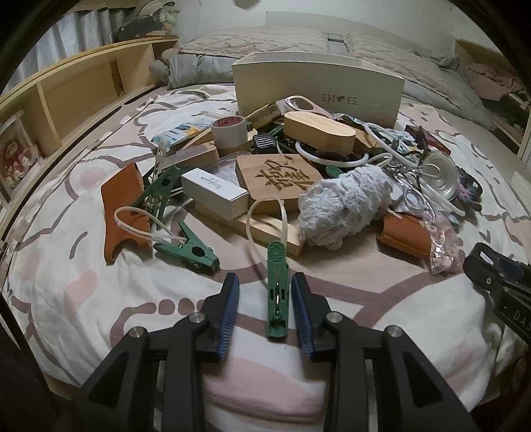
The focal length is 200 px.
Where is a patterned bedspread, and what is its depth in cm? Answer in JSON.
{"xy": [266, 386], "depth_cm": 7.7}
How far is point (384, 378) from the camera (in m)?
0.046
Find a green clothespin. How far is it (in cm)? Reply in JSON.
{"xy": [277, 267], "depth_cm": 10.8}
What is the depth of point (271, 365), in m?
0.086
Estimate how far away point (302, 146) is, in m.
0.201
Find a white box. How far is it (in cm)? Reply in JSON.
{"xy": [356, 87], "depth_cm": 25.6}
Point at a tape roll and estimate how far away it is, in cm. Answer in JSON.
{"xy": [229, 131], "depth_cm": 21.4}
